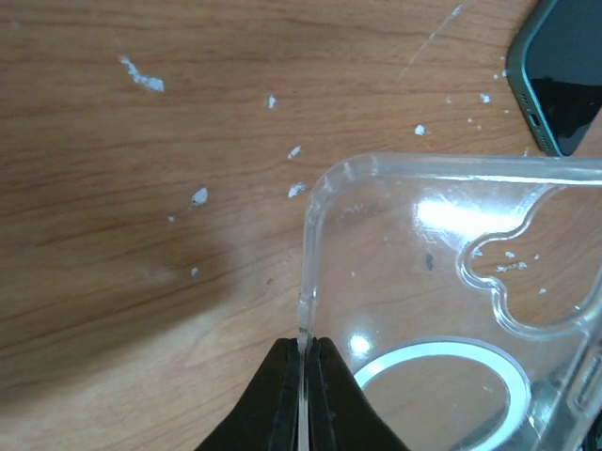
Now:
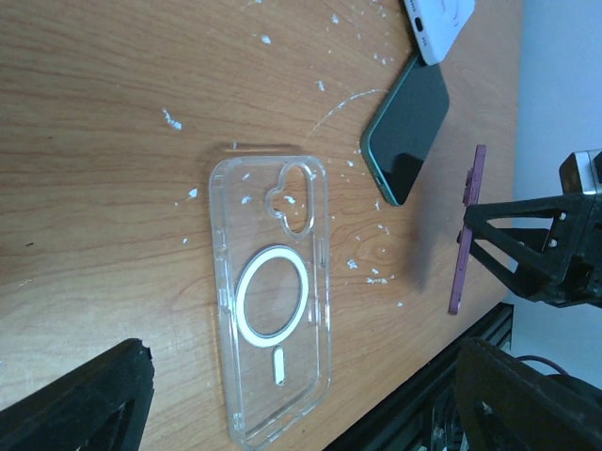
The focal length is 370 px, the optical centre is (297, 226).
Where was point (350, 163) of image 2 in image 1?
[485, 98]
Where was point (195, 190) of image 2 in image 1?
[203, 190]
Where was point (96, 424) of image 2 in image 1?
on the gripper
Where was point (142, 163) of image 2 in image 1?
[96, 162]
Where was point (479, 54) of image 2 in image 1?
out of view
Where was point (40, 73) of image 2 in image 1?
out of view
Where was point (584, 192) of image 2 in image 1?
out of view
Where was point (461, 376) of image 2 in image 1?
on the gripper
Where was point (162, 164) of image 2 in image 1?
[135, 159]
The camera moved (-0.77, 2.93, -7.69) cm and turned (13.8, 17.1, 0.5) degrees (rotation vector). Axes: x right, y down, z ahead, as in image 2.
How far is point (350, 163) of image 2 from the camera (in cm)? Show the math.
Match in image 1: (485, 98)
Lens distortion: small
Corrected for the turn = (485, 98) rotated by (-13.8, -17.1, -0.5) degrees = (355, 198)
Parallax in y = 198 − 163 = 35 px
Pixels from centre = 198 − 226 = -28 px
Depth = (focal length × move down − pixels from centre × move ahead) / parallax = (370 × 2.93 − (-28) × (-7.69)) / 35 = (1084.1 − 215.32) / 35 = 868.78 / 35 = 24.8 cm
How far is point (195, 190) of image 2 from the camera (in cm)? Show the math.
Match in image 1: (203, 190)
Lens distortion: small
Corrected for the turn = (203, 190) rotated by (-13.8, -17.1, -0.5) degrees = (70, 283)
Parallax in x = 70 − 195 = -125 px
Pixels from centre = 70 − 297 = -227 px
Depth = (focal length × move right − pixels from centre × move ahead) / parallax = (370 × (-0.77) − (-227) × (-7.69)) / (-125) = (-284.9 − 1745.63) / (-125) = -2030.53 / (-125) = 16.2 cm
